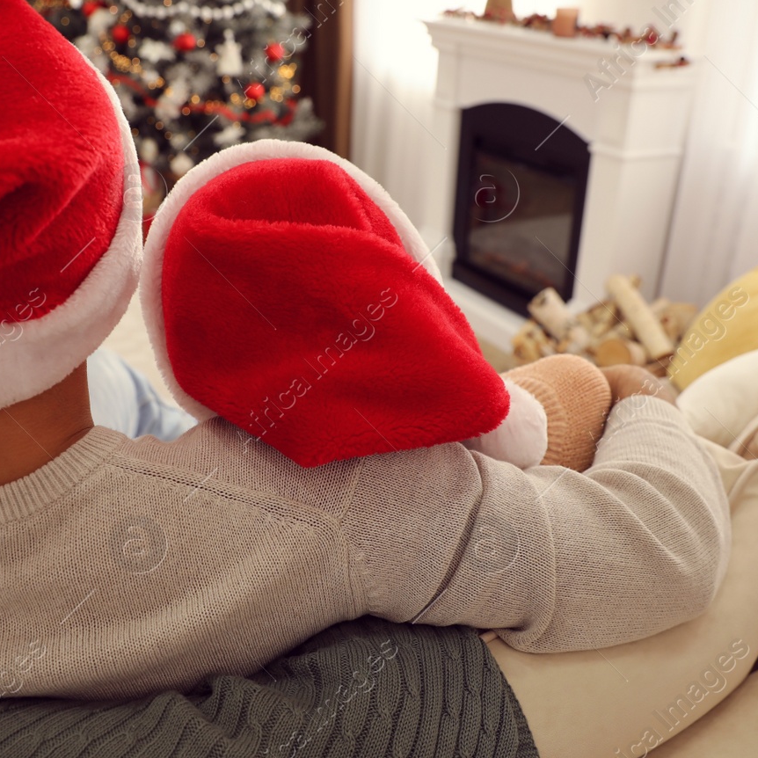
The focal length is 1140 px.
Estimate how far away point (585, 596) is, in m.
0.84
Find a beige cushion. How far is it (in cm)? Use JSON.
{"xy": [659, 664], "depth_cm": 87.5}
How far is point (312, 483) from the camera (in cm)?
82.3
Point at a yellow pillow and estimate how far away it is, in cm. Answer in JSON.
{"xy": [739, 324], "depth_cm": 176.1}
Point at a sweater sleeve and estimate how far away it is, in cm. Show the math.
Position in the image: (548, 537)
Endpoints: (353, 551), (728, 523)
Apparent size = √((728 − 353)² + (551 − 523)²) = 376 px
True size ≈ 27.8 cm
Distance = focal length × true size ÷ apparent size = 1140 × 27.8 ÷ 376 = 84.3 cm
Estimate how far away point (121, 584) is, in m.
0.80
